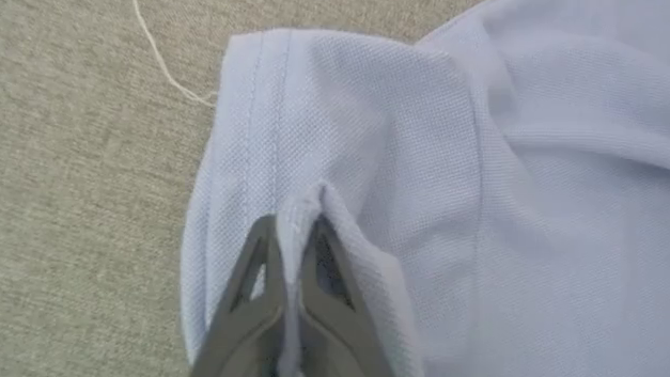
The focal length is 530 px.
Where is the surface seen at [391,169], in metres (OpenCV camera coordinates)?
(0.016, -0.006, 0.152)

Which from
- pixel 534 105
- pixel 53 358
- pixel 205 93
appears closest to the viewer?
pixel 53 358

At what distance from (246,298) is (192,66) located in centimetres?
9.3

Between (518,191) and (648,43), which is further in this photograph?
(648,43)

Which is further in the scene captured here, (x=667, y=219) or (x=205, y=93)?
(x=667, y=219)

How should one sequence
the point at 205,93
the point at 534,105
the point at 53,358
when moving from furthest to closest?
the point at 534,105
the point at 205,93
the point at 53,358

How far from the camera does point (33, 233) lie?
13.0 cm

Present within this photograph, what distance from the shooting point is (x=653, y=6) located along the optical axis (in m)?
0.218

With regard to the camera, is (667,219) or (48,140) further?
(667,219)

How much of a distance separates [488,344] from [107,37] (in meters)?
0.141

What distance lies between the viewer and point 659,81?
19.1 centimetres

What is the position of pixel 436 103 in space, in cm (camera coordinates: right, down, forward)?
(3.0, -2.5, 15.7)

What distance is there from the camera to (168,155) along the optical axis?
14.5 centimetres

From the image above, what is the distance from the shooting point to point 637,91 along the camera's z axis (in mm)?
190

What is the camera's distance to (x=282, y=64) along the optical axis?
129 millimetres

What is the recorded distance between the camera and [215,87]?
0.154 m

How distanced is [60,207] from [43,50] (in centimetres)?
4.5

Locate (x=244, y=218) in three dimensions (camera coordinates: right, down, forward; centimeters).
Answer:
(-2.1, 0.7, 11.8)

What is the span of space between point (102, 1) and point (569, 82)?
0.157 m

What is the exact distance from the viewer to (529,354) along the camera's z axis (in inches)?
6.32

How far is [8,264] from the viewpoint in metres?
0.127

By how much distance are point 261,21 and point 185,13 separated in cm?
2.4

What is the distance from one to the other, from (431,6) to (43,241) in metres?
0.149
